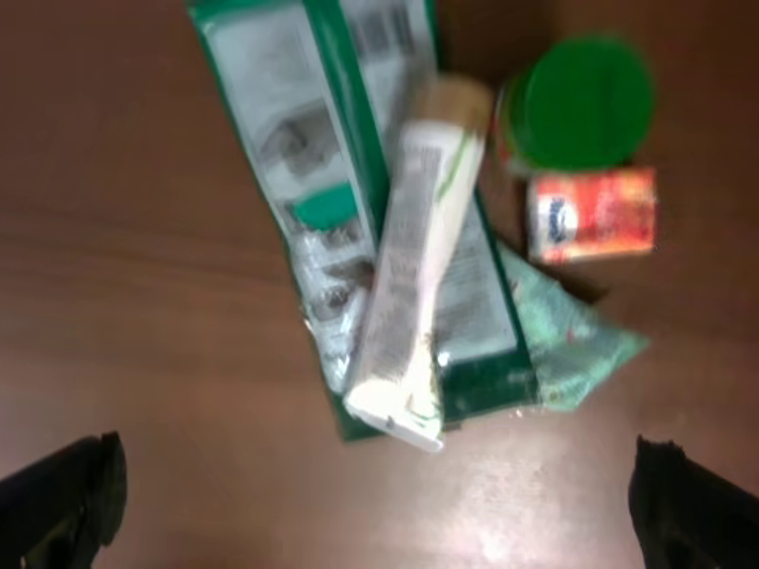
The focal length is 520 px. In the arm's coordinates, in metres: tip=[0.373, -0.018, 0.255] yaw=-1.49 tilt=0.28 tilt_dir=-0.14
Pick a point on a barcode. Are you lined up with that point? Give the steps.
Barcode: pixel (381, 32)
Going straight down, the gripper lands at: (344, 281)
Gap right in the picture ≈ 0.022 m
Gap up in the picture ≈ 0.151 m
Picture right, in the arm's axes = (cos(yaw), sin(yaw)) = (cos(-1.49), sin(-1.49)) = (0.081, -0.997)
Picture up, in the arm's axes = (-sin(yaw), cos(yaw)) = (0.997, 0.081)
Move = gap right × picture right + gap up × picture up = 0.022 × (0.081, -0.997) + 0.151 × (0.997, 0.081) = (0.152, -0.010) m
New position = tip + move = (0.373, -0.018) + (0.152, -0.010) = (0.525, -0.028) m
Length of the move = √(0.152² + (-0.010)²) = 0.152 m
Lined up (within 0.02 m)? 0.152 ≥ 0.02, so no
